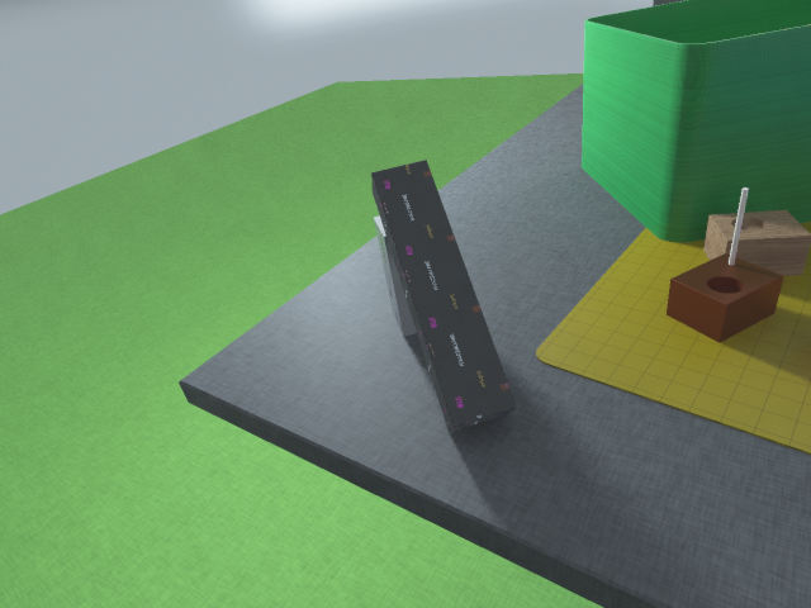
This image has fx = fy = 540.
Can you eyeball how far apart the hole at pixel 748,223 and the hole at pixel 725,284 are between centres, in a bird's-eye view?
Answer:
107 mm
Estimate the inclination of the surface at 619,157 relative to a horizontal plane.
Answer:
90°
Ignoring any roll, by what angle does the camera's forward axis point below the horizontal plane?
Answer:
32°
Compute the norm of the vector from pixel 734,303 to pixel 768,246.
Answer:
104 mm
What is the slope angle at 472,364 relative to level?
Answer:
39°
